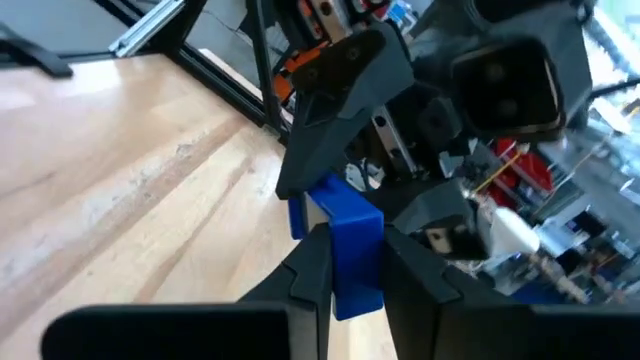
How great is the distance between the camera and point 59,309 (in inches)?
7.35

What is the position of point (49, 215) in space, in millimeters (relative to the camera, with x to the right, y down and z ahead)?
(-188, 22, 221)

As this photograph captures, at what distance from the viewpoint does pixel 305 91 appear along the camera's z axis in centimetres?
16.6

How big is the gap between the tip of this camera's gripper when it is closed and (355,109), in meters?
0.054

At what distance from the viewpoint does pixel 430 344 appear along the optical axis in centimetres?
6.2

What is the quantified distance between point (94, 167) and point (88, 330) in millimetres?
298

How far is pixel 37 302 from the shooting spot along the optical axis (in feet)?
0.598

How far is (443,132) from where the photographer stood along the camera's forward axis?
170 millimetres

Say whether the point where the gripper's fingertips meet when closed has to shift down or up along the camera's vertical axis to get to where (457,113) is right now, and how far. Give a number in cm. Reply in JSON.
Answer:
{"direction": "up", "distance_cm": 5.5}

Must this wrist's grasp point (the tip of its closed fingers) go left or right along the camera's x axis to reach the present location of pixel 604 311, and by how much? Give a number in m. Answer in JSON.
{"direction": "right", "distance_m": 0.019}

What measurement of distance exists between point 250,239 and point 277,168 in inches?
7.86

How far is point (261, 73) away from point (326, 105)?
0.451 metres

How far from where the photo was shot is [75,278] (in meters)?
0.205

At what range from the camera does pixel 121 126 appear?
34.0 cm

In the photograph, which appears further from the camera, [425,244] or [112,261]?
[112,261]

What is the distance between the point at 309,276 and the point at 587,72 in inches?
6.68

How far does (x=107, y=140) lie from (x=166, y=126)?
0.093 meters

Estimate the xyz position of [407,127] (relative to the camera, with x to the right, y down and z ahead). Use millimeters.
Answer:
(48, -31, 178)

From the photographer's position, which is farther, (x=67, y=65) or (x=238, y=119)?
(x=238, y=119)

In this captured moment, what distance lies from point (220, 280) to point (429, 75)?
23.5cm

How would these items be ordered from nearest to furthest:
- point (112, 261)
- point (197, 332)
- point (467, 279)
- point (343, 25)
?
point (197, 332)
point (467, 279)
point (343, 25)
point (112, 261)

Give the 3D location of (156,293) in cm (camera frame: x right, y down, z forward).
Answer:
(-12.1, 8.1, 23.5)

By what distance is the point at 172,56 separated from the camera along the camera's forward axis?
0.549 m

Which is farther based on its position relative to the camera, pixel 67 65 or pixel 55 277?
pixel 67 65

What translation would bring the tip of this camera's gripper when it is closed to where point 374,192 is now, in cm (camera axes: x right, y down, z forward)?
(2.0, -1.3, 7.5)

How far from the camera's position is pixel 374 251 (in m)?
0.094

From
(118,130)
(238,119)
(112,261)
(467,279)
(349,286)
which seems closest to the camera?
(467,279)
